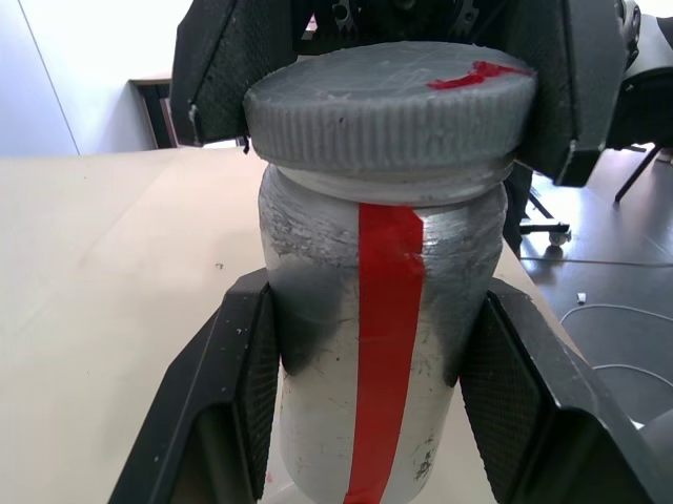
In this image, the depth of the point at (48, 76) is roughly 83.9 centimeters.
The point at (370, 427) has a depth from the camera of 8.2 centimeters.
From the lens, the point at (455, 347) is about 7.7 centimeters away.
The point at (239, 366) lies at roughly 6.2 centimeters from the camera.
The camera is separated from the point at (455, 245) by 6.3 centimeters.
distance from the point at (455, 245) to the point at (414, 297) is roughly 1.0 centimeters
